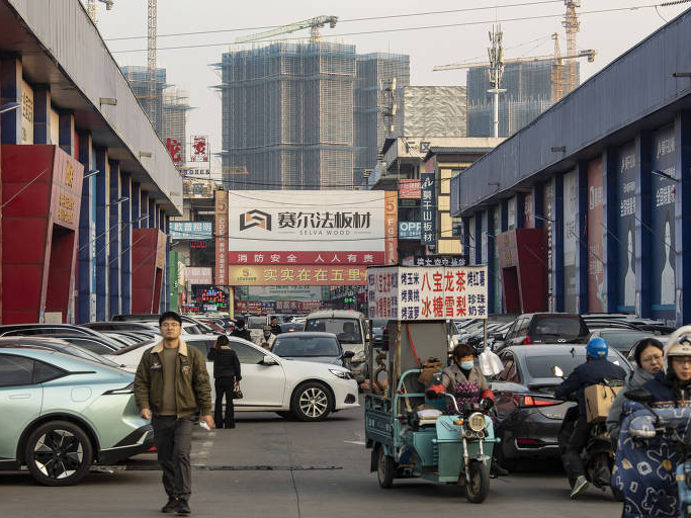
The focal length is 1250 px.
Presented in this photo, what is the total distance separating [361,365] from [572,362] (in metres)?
15.7

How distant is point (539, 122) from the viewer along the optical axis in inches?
2453

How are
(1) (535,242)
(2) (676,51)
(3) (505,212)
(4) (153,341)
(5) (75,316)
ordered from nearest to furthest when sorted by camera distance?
(4) (153,341), (2) (676,51), (5) (75,316), (1) (535,242), (3) (505,212)

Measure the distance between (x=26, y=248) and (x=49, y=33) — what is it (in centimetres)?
613

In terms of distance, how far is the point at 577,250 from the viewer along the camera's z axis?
57.6 m

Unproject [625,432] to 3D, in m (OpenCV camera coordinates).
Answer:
(1.60, 0.99, 7.16)

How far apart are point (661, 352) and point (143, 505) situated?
546cm

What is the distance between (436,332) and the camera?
46.0 ft

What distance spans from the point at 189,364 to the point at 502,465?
4.78 meters

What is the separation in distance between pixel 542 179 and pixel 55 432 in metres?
53.6

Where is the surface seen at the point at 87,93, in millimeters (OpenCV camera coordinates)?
(-8812, -5650, 42684)

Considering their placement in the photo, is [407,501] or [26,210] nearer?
[407,501]

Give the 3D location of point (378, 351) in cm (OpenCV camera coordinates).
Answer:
(41, 113, 1529)

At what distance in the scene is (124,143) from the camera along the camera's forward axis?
54209mm

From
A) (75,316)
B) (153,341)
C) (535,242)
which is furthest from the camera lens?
(535,242)

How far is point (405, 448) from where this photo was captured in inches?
493

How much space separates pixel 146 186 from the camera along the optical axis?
238 feet

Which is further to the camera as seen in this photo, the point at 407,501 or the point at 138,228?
the point at 138,228

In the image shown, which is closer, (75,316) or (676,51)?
(676,51)

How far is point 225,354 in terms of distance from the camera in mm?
20595

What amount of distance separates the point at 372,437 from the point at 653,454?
7029mm

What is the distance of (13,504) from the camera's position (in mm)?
11789

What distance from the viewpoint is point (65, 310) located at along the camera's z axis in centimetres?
3996
